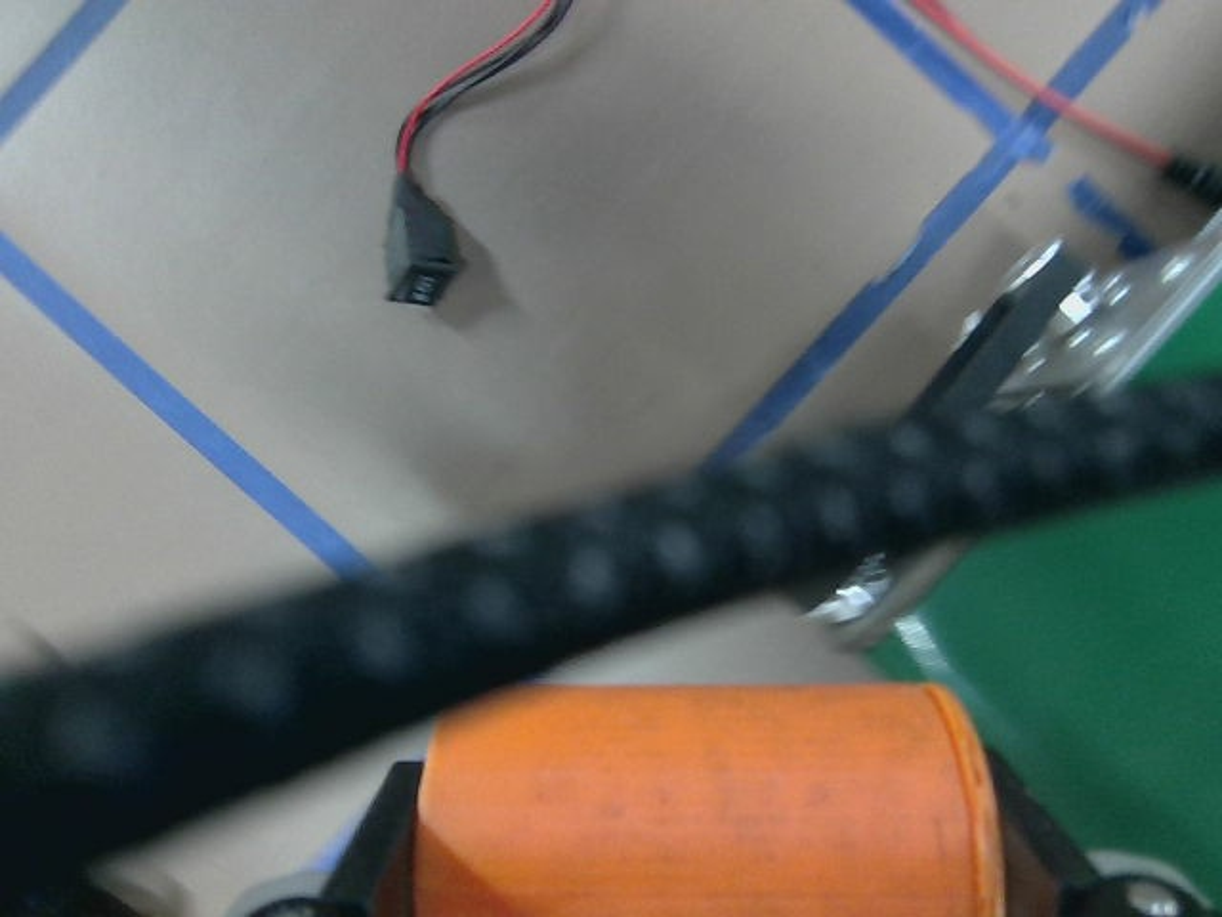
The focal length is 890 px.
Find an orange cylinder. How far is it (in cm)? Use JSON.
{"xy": [575, 801], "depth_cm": 13.3}
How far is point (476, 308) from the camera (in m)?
0.279
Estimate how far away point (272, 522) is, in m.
0.281
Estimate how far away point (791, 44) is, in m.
0.278
